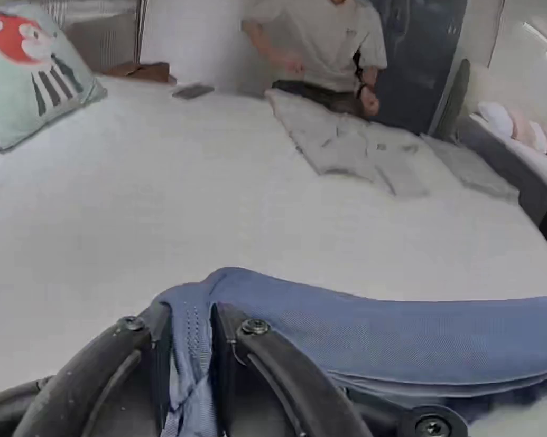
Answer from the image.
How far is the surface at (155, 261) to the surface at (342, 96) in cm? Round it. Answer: approximately 115 cm
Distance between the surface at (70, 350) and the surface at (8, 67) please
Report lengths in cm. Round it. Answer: approximately 62 cm
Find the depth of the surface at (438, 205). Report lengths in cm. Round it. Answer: approximately 67 cm
